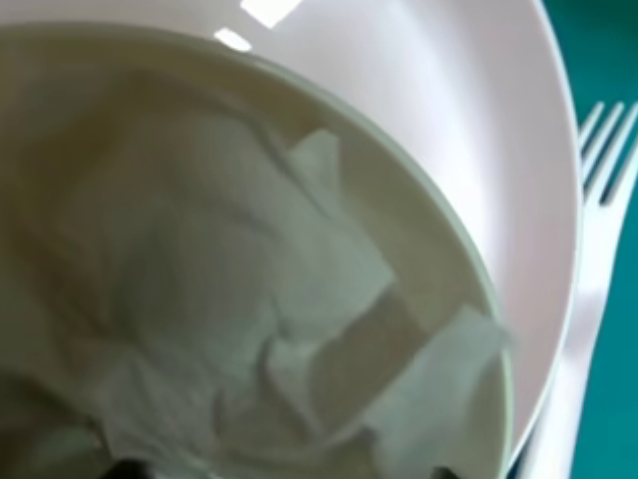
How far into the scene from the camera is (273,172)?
107 millimetres

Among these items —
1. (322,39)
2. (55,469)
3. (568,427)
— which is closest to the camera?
(55,469)

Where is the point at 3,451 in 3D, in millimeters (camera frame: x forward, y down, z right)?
(99, 33, -49)

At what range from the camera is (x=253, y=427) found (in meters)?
0.100

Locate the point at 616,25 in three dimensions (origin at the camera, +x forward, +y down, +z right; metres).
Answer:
(0.144, -0.045, 0.063)

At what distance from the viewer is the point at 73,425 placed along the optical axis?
0.324ft

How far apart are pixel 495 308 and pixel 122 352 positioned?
0.243ft

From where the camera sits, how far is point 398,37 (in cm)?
12.0

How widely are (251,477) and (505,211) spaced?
0.228ft

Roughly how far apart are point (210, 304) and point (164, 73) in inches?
1.48

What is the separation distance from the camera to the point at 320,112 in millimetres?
116

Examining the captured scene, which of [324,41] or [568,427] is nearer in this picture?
[324,41]

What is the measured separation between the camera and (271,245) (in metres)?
0.105

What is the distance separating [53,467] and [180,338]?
28 millimetres

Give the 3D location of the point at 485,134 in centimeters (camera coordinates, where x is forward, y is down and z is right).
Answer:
(12.5, -2.0, 3.1)

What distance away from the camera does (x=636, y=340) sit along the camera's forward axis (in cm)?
16.7

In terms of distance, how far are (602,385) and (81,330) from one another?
129 mm

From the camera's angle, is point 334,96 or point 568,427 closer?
point 334,96

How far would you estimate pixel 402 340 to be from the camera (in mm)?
114

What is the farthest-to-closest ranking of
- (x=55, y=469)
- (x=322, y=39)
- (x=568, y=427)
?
1. (x=568, y=427)
2. (x=322, y=39)
3. (x=55, y=469)

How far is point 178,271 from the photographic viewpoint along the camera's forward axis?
0.102 metres

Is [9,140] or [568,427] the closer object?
[9,140]

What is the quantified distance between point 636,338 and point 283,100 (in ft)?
0.367
